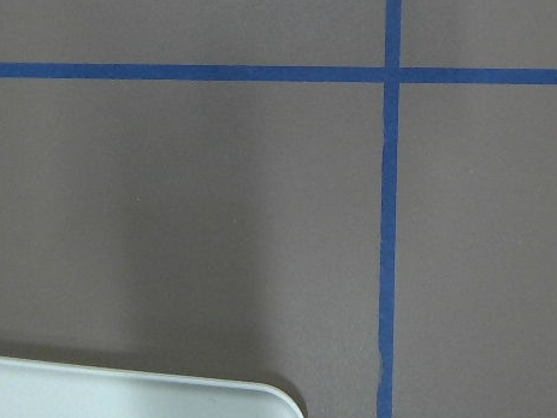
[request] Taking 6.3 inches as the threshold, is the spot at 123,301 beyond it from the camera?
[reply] Yes.
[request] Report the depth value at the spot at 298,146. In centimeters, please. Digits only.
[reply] 36.1
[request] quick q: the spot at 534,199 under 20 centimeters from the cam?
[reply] No.
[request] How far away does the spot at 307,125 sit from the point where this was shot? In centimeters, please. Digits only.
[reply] 35.9
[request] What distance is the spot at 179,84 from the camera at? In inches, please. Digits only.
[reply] 14.3
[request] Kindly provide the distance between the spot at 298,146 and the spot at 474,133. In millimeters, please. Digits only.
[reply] 114
